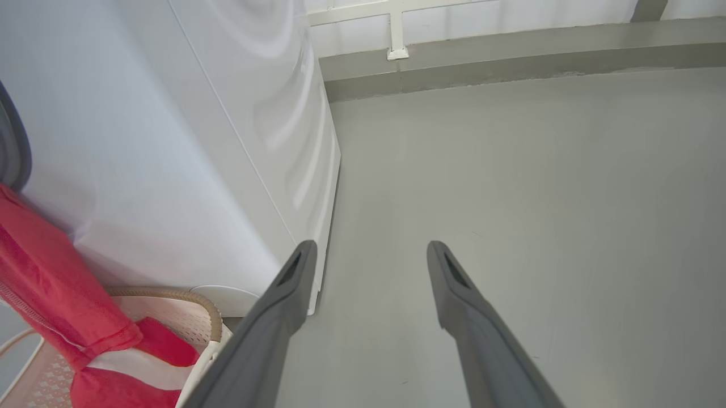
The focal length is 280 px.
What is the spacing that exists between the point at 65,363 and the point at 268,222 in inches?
15.72

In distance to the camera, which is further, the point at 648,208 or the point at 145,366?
the point at 648,208

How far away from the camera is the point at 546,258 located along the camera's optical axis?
510 millimetres

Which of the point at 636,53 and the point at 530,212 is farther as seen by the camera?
the point at 636,53

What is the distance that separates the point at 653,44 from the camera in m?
0.871

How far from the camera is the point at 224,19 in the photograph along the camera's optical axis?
25.0 cm

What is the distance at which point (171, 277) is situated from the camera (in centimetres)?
37.3

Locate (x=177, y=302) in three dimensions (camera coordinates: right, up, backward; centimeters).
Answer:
(-25.5, -10.6, -38.3)

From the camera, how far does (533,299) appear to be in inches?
18.28

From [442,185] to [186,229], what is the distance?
556 millimetres

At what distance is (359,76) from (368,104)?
103 mm

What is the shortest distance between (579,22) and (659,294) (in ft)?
3.867

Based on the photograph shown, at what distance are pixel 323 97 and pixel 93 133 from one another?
0.496 metres

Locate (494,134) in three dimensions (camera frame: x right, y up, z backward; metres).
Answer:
(0.385, 0.269, -0.792)

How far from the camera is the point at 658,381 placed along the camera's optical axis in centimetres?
36.0

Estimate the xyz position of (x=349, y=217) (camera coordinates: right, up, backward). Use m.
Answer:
(-0.027, 0.022, -0.649)

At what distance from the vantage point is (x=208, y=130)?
0.228 metres

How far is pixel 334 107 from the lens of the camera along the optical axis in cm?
103.1

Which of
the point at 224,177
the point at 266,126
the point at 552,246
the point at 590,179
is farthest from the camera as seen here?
the point at 590,179

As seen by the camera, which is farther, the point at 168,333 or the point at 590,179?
the point at 590,179

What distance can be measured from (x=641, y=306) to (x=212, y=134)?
647 millimetres

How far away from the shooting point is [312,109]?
528 mm

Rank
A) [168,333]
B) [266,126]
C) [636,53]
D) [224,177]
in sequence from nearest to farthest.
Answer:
[224,177] → [266,126] → [168,333] → [636,53]
